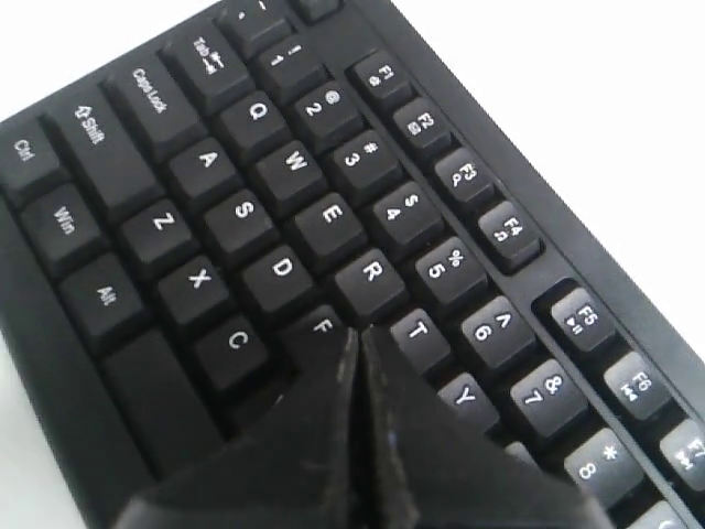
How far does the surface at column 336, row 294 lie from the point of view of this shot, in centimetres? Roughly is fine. The z-distance from the camera to the surface at column 336, row 294 is 14 centimetres.
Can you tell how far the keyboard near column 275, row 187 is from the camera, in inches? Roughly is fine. The distance from the camera to the keyboard near column 275, row 187 is 6 inches.
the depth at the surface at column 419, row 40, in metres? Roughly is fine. The surface at column 419, row 40 lies at roughly 0.16 metres from the camera.
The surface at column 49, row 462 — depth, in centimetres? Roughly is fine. The surface at column 49, row 462 lies at roughly 14 centimetres from the camera.
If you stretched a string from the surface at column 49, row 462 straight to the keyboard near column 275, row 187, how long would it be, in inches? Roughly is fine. The keyboard near column 275, row 187 lies at a distance from the surface at column 49, row 462 of about 4 inches.
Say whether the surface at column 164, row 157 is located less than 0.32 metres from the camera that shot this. Yes.
